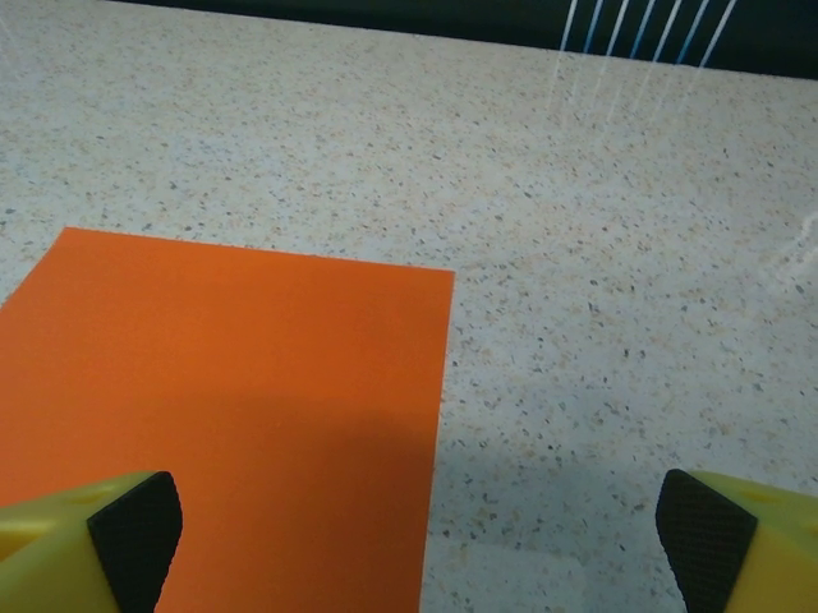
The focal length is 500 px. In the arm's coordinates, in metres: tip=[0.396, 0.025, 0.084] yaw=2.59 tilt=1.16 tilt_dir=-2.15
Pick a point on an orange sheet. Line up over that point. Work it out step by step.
Orange sheet: pixel (269, 377)
Spot straight below the gripper: (405, 587)
Gap right in the image ≈ -0.053 m
Gap up in the image ≈ 0.073 m
Image right, in the arm's axes = (cos(yaw), sin(yaw)) = (cos(2.59), sin(2.59)) = (-0.852, 0.524)
Image up, in the arm's axes = (-sin(yaw), cos(yaw)) = (-0.524, -0.852)
Move = gap right × image right + gap up × image up = -0.053 × (-0.852, 0.524) + 0.073 × (-0.524, -0.852) = (0.007, -0.090) m
New position = tip + move = (0.396, 0.025) + (0.007, -0.090) = (0.403, -0.065) m
Length of the move = √(0.007² + (-0.090)²) = 0.090 m
Lined up before moving (within 0.02 m)? 0.090 ≥ 0.02, so no
